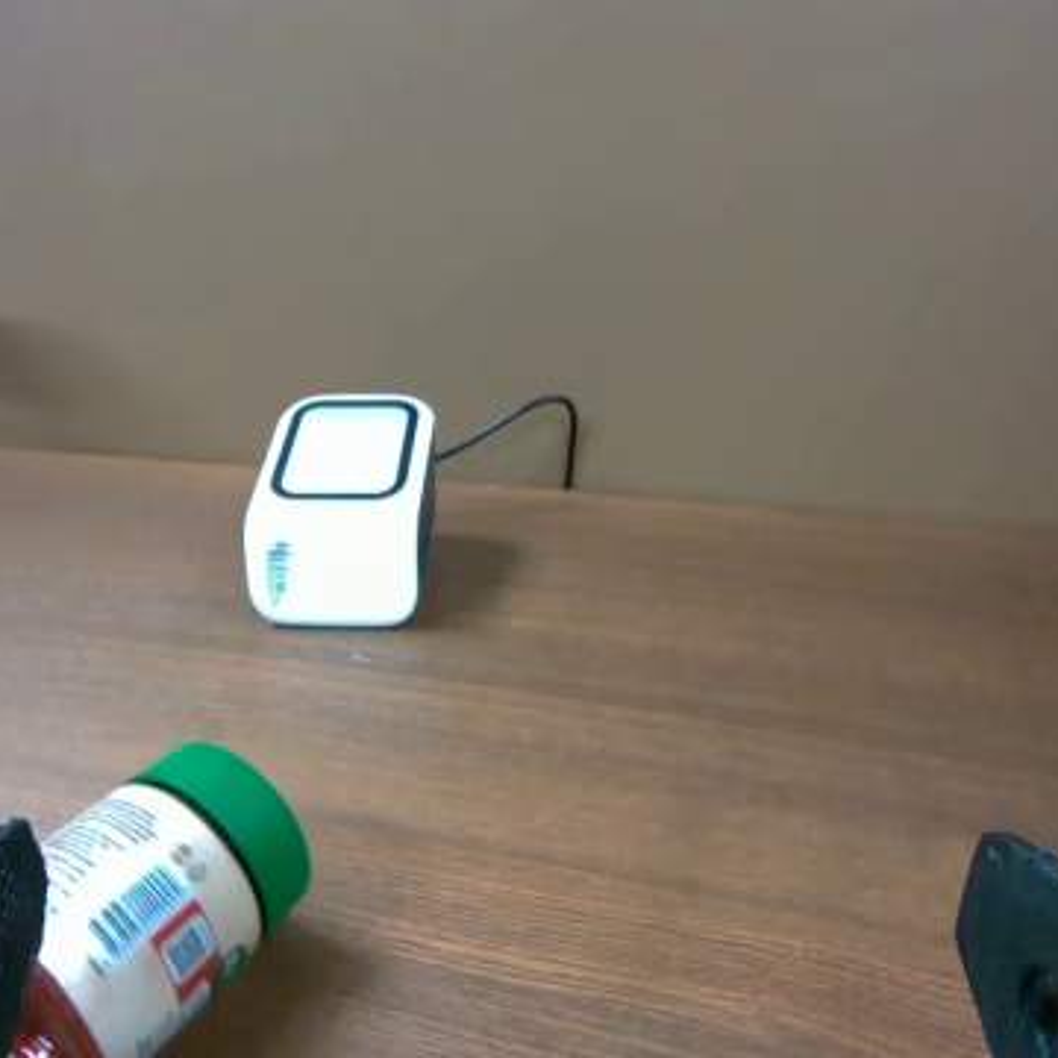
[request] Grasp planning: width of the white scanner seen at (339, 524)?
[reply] 3.7 inches
